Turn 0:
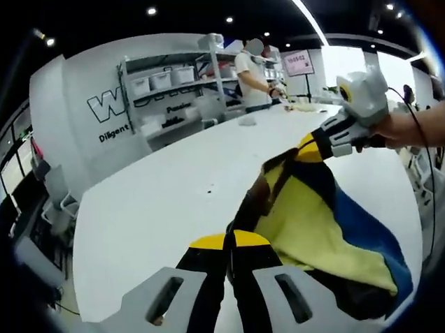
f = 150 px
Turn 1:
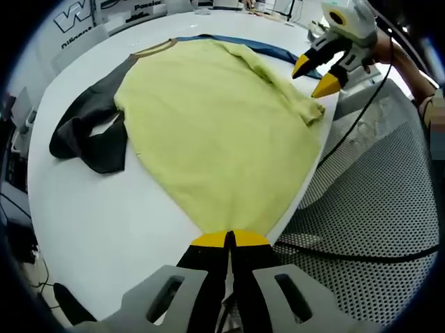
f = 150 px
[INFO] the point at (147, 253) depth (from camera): 11 centimeters.
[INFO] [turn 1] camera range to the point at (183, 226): 12 centimeters.
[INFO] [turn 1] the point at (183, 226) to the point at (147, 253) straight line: 5 centimeters.
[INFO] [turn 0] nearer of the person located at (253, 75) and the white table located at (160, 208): The white table.
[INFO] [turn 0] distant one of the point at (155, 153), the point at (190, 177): The point at (155, 153).
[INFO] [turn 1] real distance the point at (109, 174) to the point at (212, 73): 21 centimeters.
